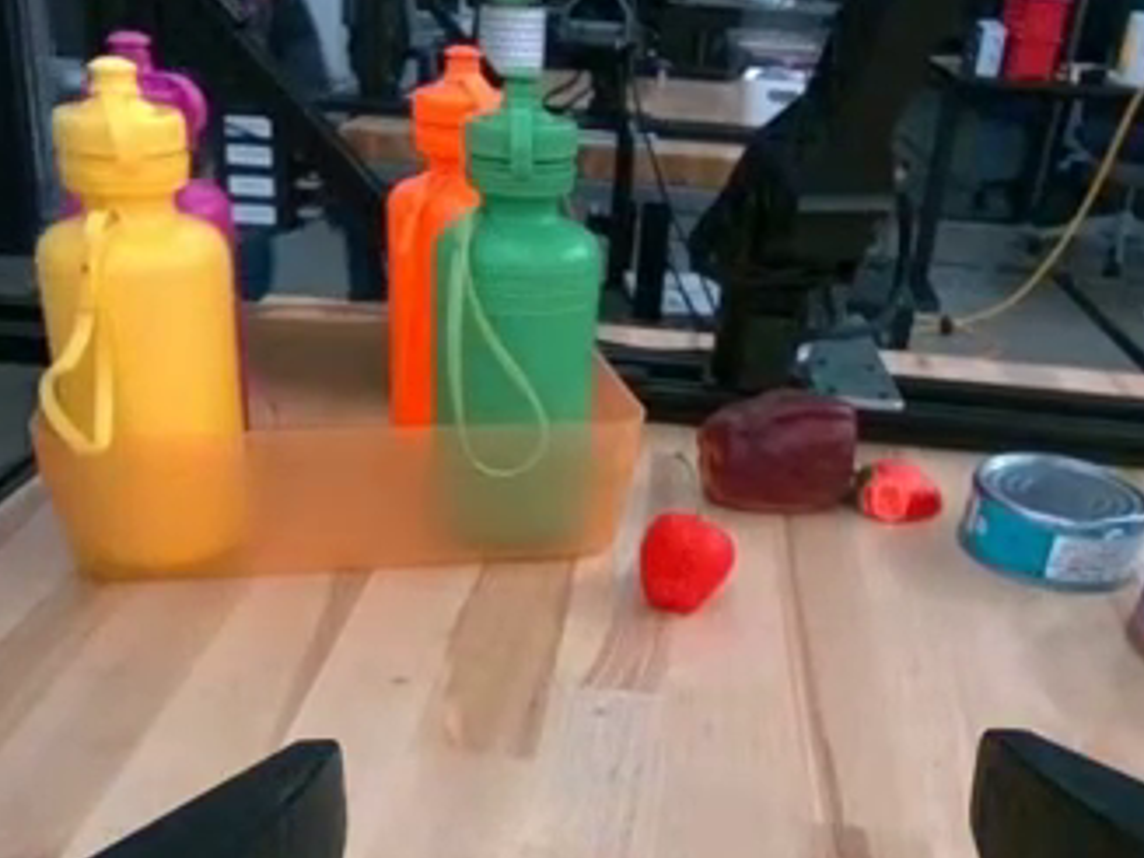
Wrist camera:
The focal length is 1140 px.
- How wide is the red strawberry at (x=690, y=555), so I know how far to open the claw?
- about 3.8cm
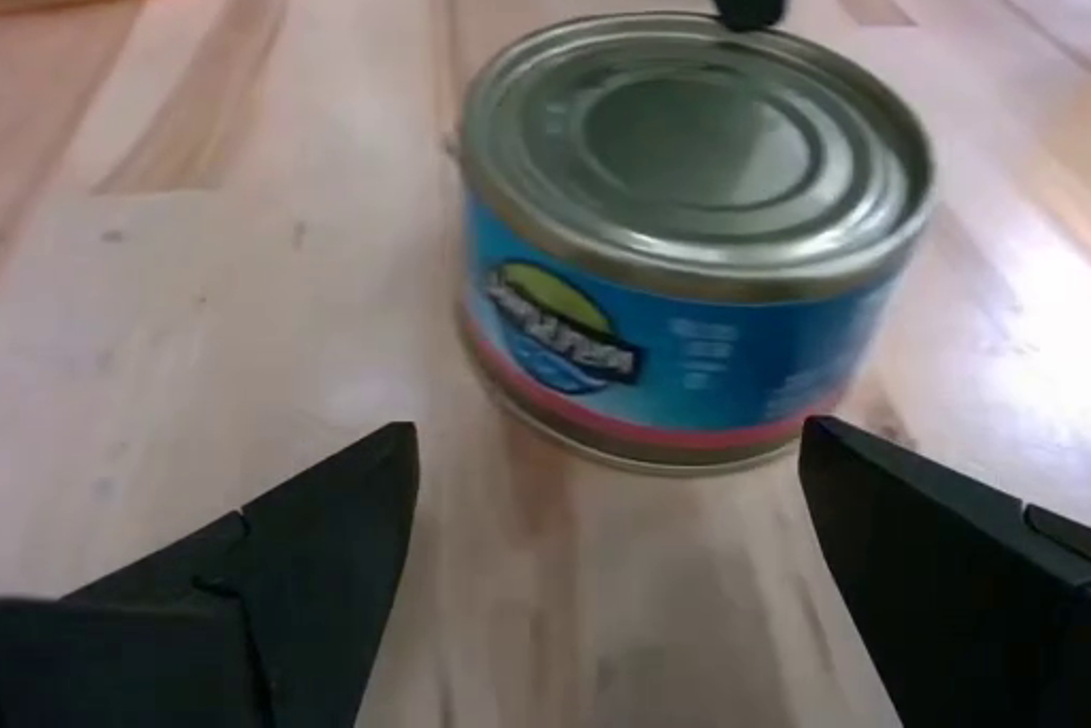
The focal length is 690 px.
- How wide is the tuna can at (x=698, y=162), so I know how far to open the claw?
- about 6.4cm
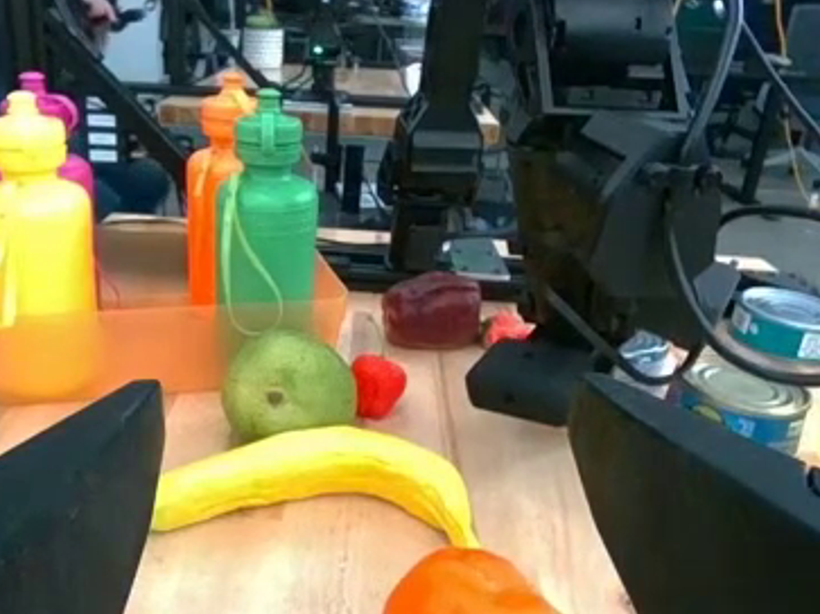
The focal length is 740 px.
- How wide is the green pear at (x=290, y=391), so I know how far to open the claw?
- about 7.5cm
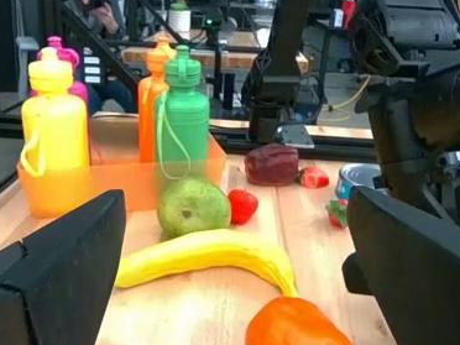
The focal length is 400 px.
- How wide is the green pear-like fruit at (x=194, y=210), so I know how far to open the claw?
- about 7.6cm
